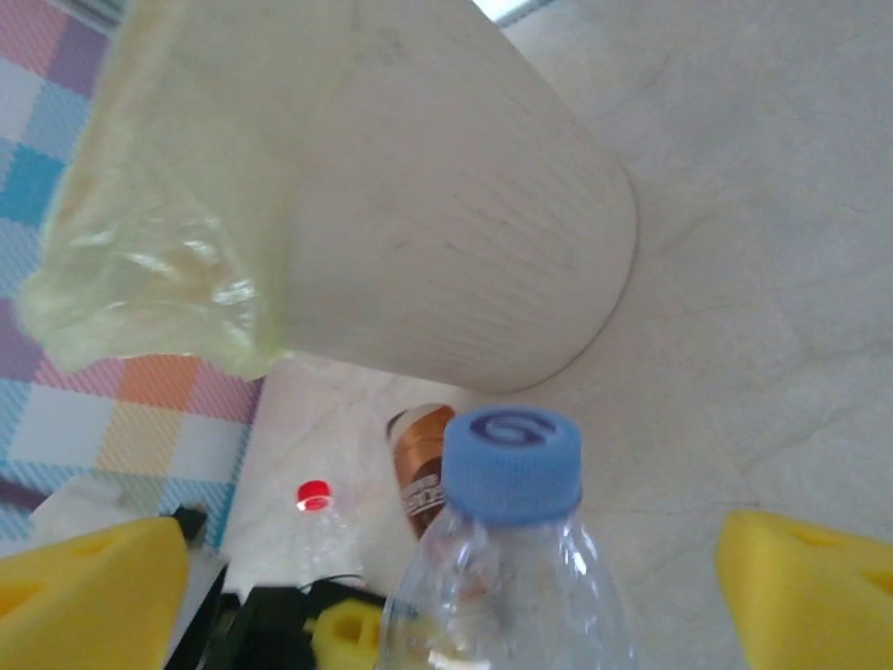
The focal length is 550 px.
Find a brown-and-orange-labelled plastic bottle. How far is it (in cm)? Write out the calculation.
Pixel: (413, 433)
Edges: (408, 518), (422, 405)
Span in pixels = sqrt((422 - 408)^2 + (518 - 405)^2) = 114 px
True span ≈ 8.2 cm
Depth = focal length * true span / span in pixels = 550 * 8.2 / 114 = 39.6 cm
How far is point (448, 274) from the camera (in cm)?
28.2
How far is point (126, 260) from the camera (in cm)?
20.2
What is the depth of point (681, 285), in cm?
34.5
